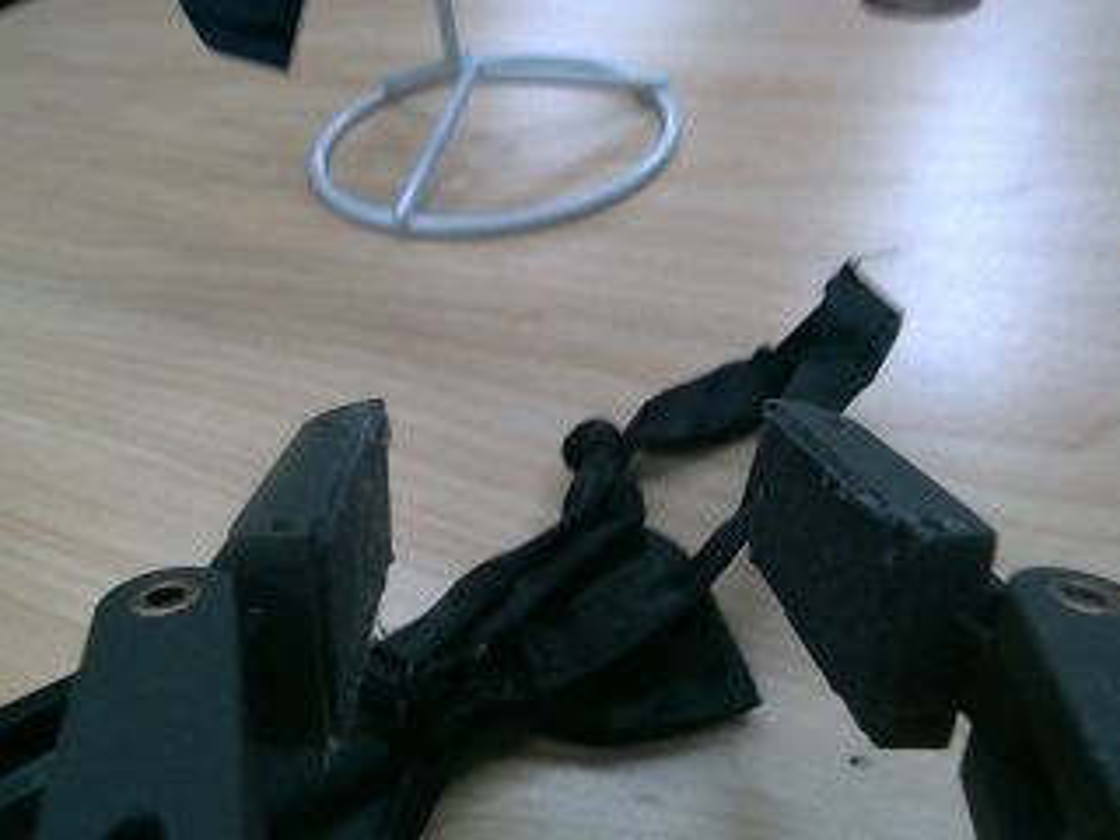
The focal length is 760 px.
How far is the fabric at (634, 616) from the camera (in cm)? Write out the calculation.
Actual size ≈ 4.3 cm
Edge pixels: (544, 533), (737, 712)
Apparent size = √((737 − 544)² + (712 − 533)²) = 263 px
Depth = focal length × actual size ÷ apparent size = 760 × 4.3 ÷ 263 = 12.4 cm
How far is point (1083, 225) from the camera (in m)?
0.21
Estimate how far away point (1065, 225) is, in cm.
21.1
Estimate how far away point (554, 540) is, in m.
0.13
